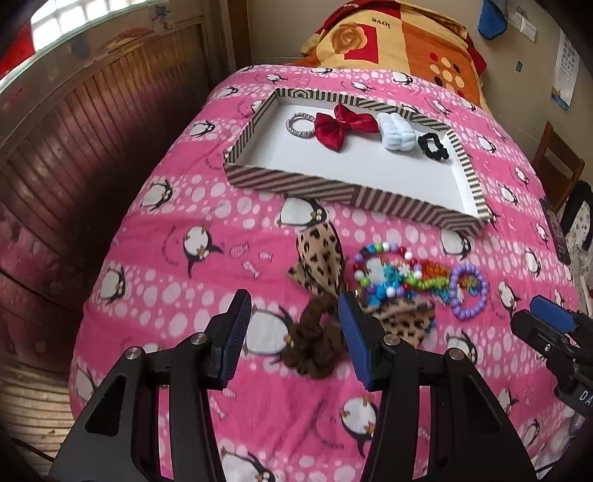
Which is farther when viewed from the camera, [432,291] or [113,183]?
[113,183]

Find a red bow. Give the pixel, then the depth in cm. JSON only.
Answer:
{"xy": [343, 124], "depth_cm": 30.6}

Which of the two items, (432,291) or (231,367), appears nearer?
(231,367)

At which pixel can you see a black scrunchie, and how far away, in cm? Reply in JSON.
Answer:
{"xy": [432, 145], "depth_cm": 32.1}

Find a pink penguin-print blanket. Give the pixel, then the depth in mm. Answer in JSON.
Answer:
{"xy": [178, 208], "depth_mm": 251}

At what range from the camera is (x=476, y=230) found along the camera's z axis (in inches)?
8.64

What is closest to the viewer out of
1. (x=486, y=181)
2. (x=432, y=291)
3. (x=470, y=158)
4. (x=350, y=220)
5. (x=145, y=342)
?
(x=145, y=342)

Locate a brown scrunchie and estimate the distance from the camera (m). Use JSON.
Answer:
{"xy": [315, 349], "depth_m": 0.158}

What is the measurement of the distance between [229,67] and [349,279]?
2.574 feet

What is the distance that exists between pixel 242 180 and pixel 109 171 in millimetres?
295

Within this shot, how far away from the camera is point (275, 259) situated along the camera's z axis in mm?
222

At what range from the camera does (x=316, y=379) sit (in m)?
0.154

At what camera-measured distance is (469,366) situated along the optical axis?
0.054 metres

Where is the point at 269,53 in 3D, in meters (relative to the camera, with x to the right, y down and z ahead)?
(-0.087, -0.692, 0.621)

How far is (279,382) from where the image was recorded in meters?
0.164

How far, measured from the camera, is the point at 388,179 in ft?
0.905

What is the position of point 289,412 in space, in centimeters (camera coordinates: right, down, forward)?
(-0.3, 13.9, 15.1)

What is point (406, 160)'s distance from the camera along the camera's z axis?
0.297 meters

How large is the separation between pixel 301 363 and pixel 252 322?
0.185ft

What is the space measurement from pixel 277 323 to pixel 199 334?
121mm

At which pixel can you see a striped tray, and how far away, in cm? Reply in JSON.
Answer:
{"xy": [334, 189], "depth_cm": 23.2}

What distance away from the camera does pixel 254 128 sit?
0.964 ft
